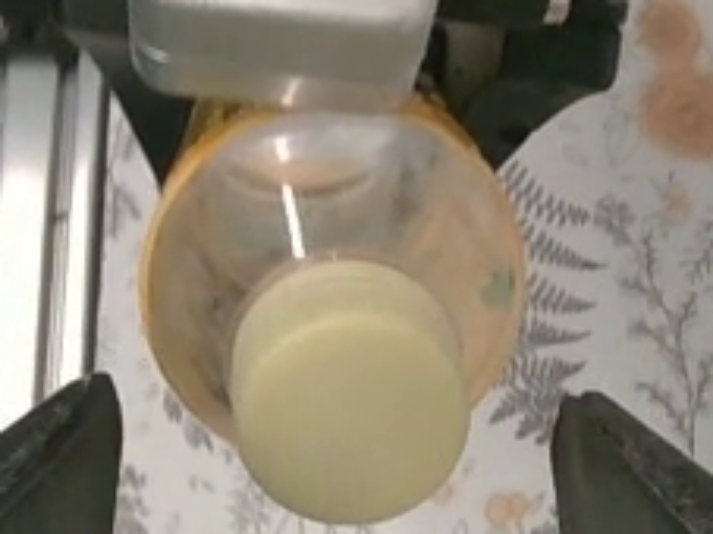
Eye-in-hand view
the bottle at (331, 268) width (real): 6.0 centimetres
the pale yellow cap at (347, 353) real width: 2.9 centimetres
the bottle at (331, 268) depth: 15.8 centimetres
